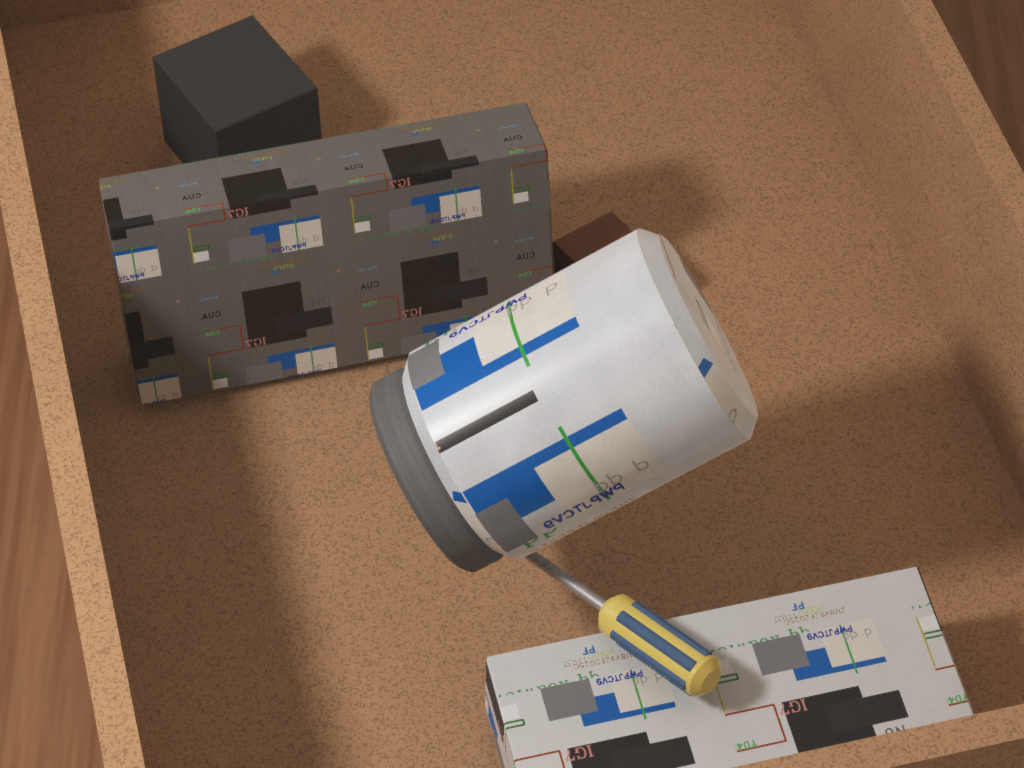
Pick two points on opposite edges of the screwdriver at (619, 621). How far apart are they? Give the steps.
True size: about 1.6 cm
Edges: (609, 636), (634, 601)
Size in pixels = sqrt((634 - 609)^2 + (636 - 601)^2) = 43 px
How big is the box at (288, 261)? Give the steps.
True size: about 18.4 cm
Edges: (118, 292), (550, 214)
Size in pixels = sqrt((550 - 118)^2 + (292 - 214)^2) = 439 px
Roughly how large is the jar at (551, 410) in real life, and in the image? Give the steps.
True size: about 13.6 cm
Edges: (402, 491), (717, 321)
Size in pixels = sqrt((717 - 402)^2 + (491 - 321)^2) = 358 px
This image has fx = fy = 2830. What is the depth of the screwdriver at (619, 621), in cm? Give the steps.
Distance = focal length * true size / size in pixels = 2830 * 1.6 / 43 = 105.3 cm
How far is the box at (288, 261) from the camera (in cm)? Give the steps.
Distance = focal length * true size / size in pixels = 2830 * 18.4 / 439 = 118.6 cm
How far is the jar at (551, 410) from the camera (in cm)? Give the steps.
Distance = focal length * true size / size in pixels = 2830 * 13.6 / 358 = 107.5 cm
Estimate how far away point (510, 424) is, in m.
1.022
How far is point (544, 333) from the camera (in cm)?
102.6
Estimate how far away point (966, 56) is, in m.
1.361
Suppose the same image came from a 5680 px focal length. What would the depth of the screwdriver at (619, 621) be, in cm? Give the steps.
Distance = focal length * true size / size in pixels = 5680 * 1.6 / 43 = 211.3 cm
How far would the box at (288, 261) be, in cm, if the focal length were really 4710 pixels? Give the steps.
Distance = focal length * true size / size in pixels = 4710 * 18.4 / 439 = 197.4 cm
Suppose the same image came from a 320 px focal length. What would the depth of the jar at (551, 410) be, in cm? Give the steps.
Distance = focal length * true size / size in pixels = 320 * 13.6 / 358 = 12.2 cm
